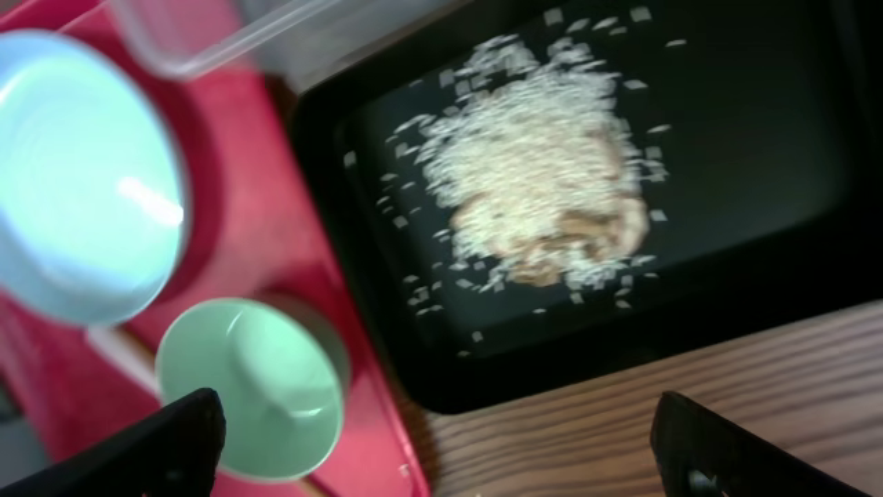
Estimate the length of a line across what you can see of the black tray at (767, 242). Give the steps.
True size: about 26.5 cm
Opposite edges: (333, 242), (868, 101)
Size in pixels = sqrt((868 - 333)^2 + (242 - 101)^2) = 553 px
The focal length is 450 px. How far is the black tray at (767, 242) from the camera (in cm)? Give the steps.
Distance = focal length * true size / size in pixels = 450 * 26.5 / 553 = 21.6 cm
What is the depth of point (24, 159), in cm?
30.2
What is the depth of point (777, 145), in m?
0.217
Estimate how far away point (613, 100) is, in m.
0.225
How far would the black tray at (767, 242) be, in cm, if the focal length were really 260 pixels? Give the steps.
Distance = focal length * true size / size in pixels = 260 * 26.5 / 553 = 12.5 cm
